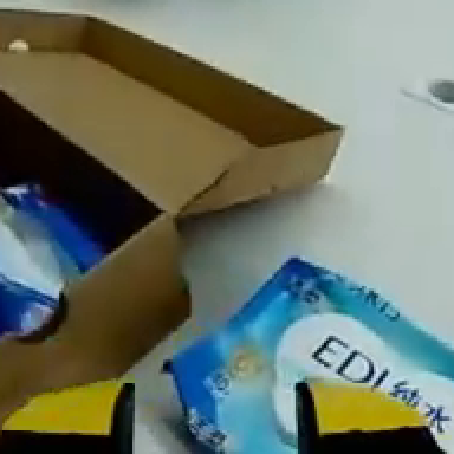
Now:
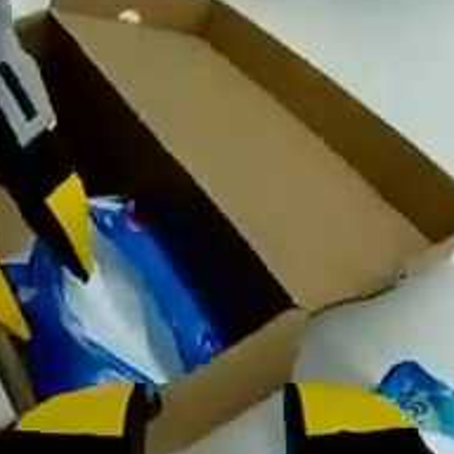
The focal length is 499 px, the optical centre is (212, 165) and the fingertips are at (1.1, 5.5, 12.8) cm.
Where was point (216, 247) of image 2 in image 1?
[106, 197]
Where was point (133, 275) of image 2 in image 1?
[44, 234]
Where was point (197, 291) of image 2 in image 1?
[100, 240]
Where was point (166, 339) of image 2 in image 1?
[73, 270]
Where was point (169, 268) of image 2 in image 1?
[76, 229]
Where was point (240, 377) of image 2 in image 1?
[129, 276]
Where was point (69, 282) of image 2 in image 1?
out of view
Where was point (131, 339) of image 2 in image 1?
[45, 277]
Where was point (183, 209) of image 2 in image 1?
[79, 178]
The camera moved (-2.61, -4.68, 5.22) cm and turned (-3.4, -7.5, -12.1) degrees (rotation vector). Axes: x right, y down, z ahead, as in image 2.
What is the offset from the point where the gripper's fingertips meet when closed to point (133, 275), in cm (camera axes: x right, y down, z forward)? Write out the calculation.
Same point in image 1: (44, 234)
Lens distortion: small
Without the rotation = (44, 234) rotated by (3.4, 7.5, 12.1) degrees = (107, 174)
Disparity in y = 174 - 275 = -101 px
Pixels from centre = 174 - 165 = 9 px
Depth = (focal length * move down - pixels from centre * move ahead) / disparity = (499 * (-4.68) - 9 * 5.22) / (-101) = (-2335.32 - 46.98) / (-101) = -2382.3 / (-101) = 23.6 cm
Right of the camera: about -3.9 cm
Down from the camera: about 5.4 cm
Offset = (right, down, depth) - fingertips = (-3.9, 5.4, 23.6) - (1.1, 5.5, 12.8) = (-5.0, -0.1, 10.8) cm
Would closing now pinch that exact spot? no
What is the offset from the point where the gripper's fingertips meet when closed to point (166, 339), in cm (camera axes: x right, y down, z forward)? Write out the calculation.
Same point in image 1: (73, 270)
Lens distortion: small
Without the rotation = (73, 270) rotated by (3.4, 7.5, 12.1) degrees = (127, 214)
Disparity in y = 214 - 339 = -125 px
Pixels from centre = 214 - 165 = 49 px
Depth = (focal length * move down - pixels from centre * move ahead) / disparity = (499 * (-4.68) - 49 * 5.22) / (-125) = (-2335.32 - 255.78) / (-125) = -2591.1 / (-125) = 20.7 cm
Right of the camera: about -2.0 cm
Down from the camera: about 7.6 cm
Offset = (right, down, depth) - fingertips = (-2.0, 7.6, 20.7) - (1.1, 5.5, 12.8) = (-3.1, 2.1, 7.9) cm
Would closing now pinch that exact spot? no
